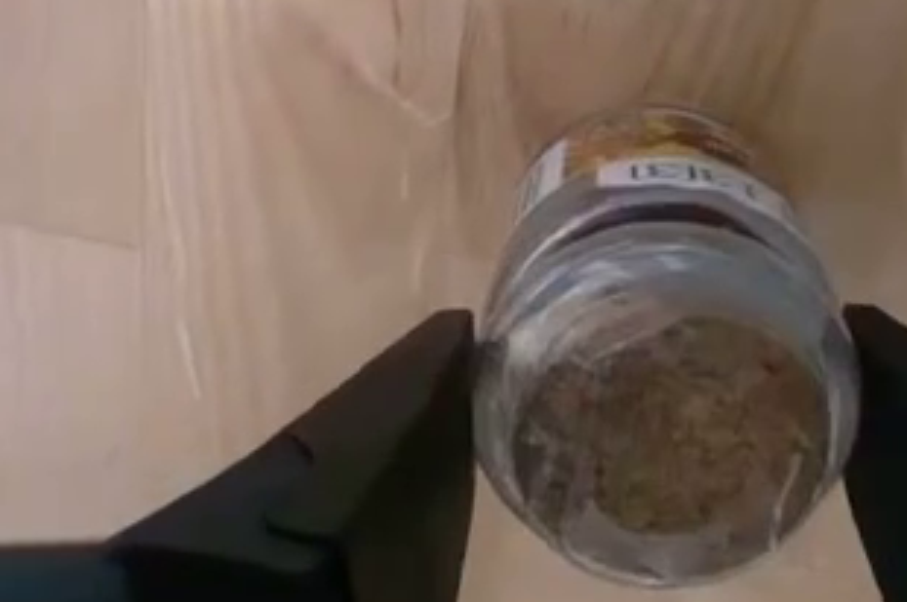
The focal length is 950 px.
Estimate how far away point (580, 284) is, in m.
0.091
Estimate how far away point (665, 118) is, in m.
0.124
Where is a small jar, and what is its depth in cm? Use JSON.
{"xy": [668, 369], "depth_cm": 8.8}
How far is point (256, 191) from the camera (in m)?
0.139
